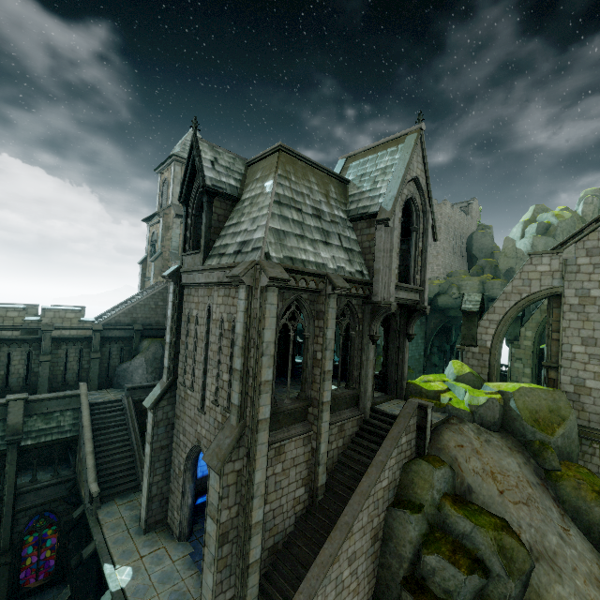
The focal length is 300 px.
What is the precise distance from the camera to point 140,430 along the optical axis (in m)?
21.4

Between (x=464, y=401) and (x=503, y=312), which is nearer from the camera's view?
(x=464, y=401)

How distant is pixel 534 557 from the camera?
1058cm

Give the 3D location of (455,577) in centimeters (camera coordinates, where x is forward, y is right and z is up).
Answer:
(1015, 525, -937)

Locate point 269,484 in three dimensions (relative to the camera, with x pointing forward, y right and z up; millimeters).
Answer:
(10961, -1113, -6731)

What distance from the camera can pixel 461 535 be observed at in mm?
11055

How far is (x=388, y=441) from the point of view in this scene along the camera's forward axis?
494 inches

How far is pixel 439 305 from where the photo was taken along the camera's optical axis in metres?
40.7

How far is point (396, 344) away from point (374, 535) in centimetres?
921

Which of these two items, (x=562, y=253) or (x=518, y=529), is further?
(x=562, y=253)

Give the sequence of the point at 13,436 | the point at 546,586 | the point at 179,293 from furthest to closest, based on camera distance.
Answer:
the point at 13,436 > the point at 179,293 > the point at 546,586

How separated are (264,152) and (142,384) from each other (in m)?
18.4

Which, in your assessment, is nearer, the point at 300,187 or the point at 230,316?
the point at 230,316

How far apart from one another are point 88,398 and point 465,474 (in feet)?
76.7

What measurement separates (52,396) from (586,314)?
31.0 metres

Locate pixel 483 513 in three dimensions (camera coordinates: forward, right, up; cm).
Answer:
(1146, 700, -815)

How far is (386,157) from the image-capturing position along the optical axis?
54.0 feet

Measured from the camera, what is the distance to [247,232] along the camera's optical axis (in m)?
12.0

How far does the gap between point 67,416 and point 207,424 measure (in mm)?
12651

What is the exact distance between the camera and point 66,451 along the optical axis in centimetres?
2162

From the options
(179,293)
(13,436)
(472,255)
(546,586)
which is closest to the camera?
(546,586)

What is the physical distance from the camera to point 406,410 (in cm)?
1350

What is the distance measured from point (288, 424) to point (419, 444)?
6300mm
